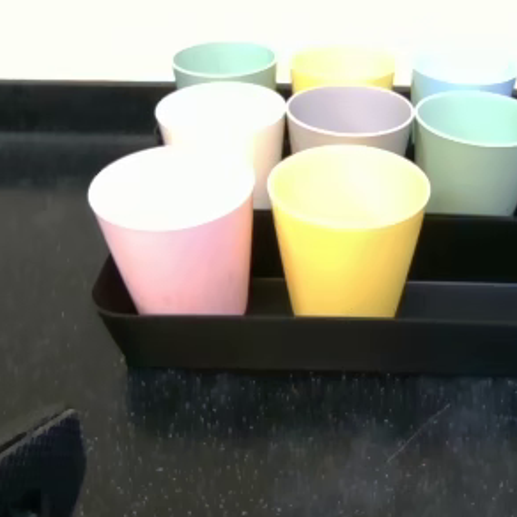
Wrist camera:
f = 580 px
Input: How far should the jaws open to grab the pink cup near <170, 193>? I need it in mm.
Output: 64
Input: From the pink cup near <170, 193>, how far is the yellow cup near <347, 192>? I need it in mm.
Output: 90
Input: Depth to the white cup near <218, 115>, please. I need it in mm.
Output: 346
